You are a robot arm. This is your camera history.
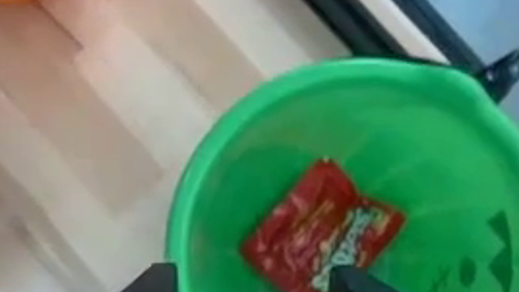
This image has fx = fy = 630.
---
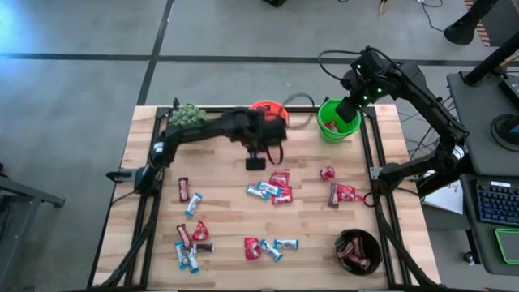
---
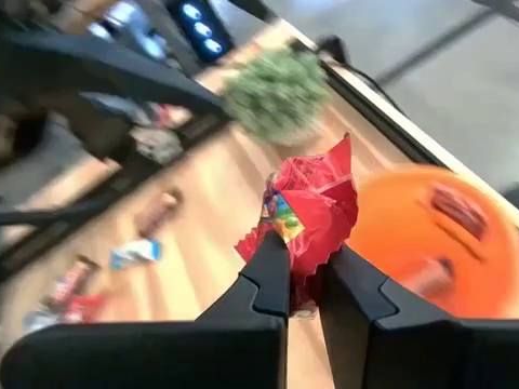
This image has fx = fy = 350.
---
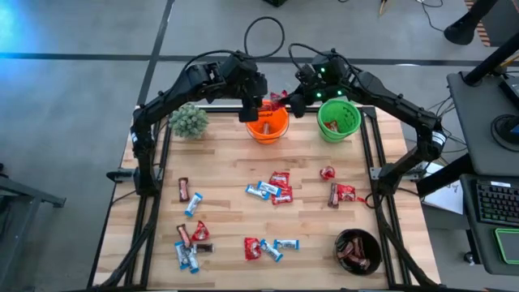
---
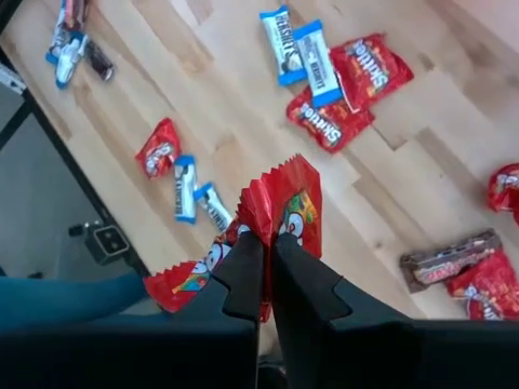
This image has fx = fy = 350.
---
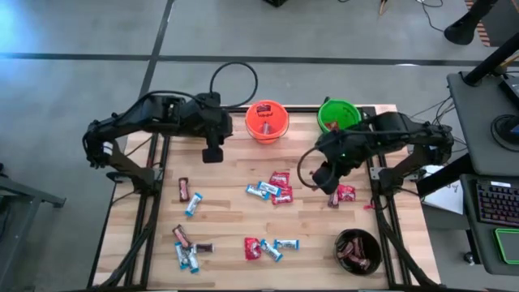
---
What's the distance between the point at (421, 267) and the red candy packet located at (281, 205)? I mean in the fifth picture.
320 mm
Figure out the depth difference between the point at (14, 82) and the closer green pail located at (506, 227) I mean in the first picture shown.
100 mm
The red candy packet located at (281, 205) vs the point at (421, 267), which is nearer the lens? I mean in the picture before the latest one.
the red candy packet located at (281, 205)
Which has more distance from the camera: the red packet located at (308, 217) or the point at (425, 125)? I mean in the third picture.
the point at (425, 125)
